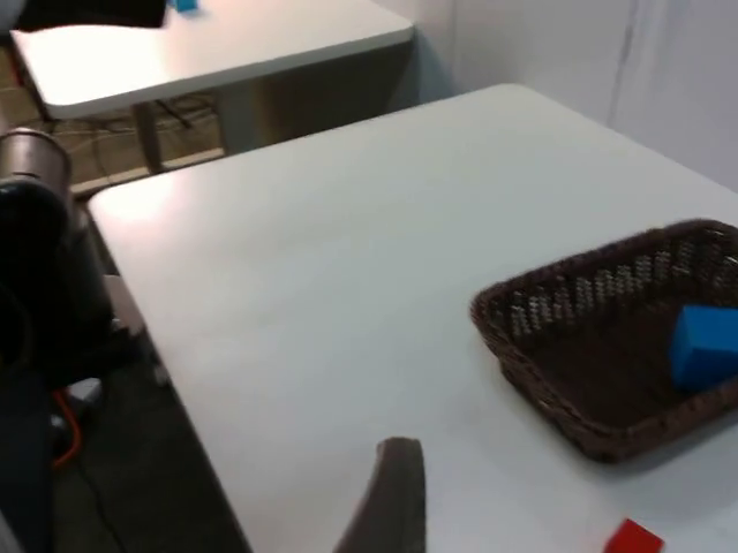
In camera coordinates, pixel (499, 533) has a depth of 50.9 cm.
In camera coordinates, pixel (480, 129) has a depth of 103.0 cm.
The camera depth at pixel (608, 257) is 65.6 cm.
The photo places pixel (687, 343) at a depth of 57.4 cm.
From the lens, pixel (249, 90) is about 138.7 cm away.
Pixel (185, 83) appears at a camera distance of 122.3 cm.
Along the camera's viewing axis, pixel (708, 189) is 88.3 cm out.
